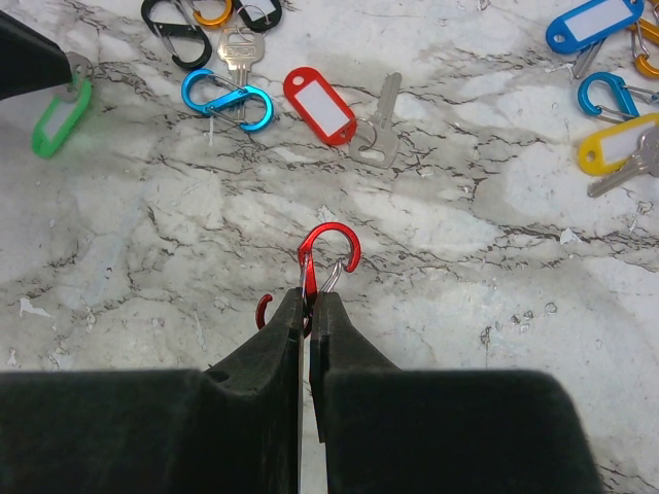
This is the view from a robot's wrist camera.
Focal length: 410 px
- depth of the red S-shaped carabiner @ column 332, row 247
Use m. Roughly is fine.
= 0.21
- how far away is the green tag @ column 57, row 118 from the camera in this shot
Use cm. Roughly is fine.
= 21
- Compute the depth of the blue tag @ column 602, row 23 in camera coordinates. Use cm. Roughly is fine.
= 21
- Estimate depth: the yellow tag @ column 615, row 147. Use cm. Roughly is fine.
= 20
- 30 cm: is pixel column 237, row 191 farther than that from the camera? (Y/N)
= N.
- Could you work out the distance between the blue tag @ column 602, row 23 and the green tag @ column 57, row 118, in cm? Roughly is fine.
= 29
